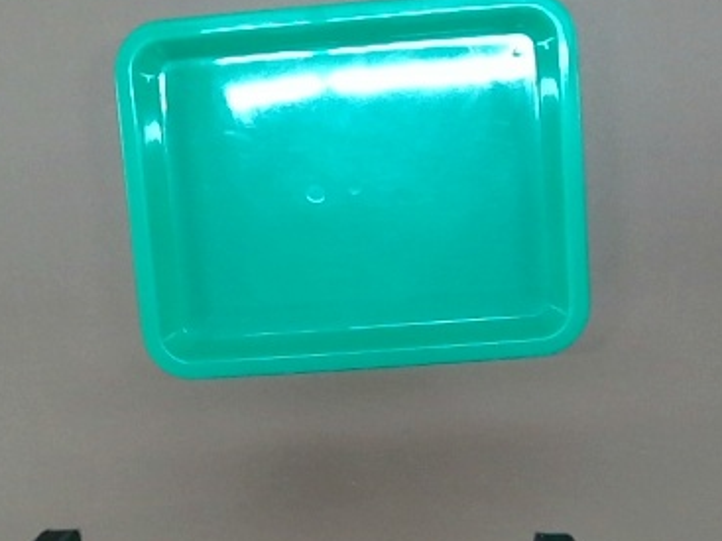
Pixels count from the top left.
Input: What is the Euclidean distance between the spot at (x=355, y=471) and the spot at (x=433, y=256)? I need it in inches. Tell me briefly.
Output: I get 7.1 inches.
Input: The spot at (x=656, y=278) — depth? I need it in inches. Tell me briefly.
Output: Maybe 22.9 inches.
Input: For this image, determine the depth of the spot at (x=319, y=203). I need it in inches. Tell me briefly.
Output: It's 22.9 inches away.
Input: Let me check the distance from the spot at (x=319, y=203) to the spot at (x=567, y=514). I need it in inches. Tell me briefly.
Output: About 12.3 inches, straight-line.
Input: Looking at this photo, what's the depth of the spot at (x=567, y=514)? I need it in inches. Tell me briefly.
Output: Approximately 23.7 inches.
